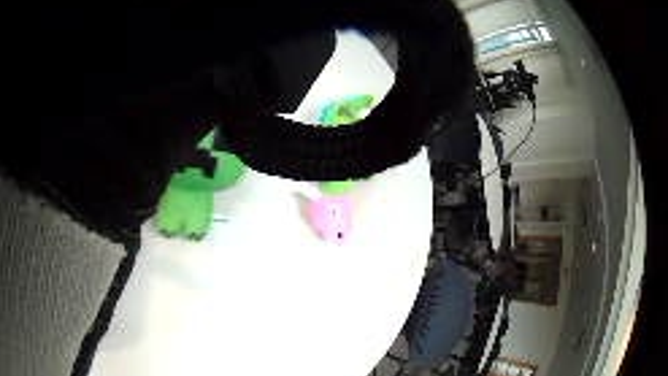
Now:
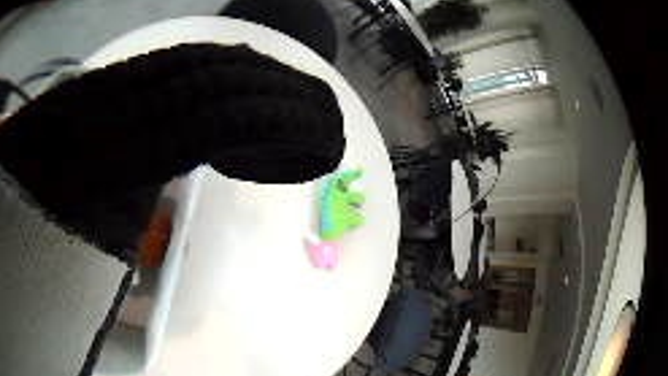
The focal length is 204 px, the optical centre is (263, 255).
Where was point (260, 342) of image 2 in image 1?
[241, 349]
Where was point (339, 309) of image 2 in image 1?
[364, 293]
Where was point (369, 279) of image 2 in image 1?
[403, 247]
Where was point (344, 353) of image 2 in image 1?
[375, 354]
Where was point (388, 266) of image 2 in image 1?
[426, 228]
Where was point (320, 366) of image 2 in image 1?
out of view
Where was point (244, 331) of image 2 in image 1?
[213, 334]
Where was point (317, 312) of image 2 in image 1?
[331, 299]
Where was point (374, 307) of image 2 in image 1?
[413, 285]
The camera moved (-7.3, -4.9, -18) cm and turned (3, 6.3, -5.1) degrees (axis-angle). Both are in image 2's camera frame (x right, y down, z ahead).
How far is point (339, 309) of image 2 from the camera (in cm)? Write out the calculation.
Same point in image 1: (364, 293)
Lens distortion: too large to triangulate
Depth by eye ≈ 55.8 cm
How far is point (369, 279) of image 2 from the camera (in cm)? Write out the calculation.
Same point in image 1: (403, 247)
Lens distortion: too large to triangulate
Depth by eye ≈ 61.3 cm
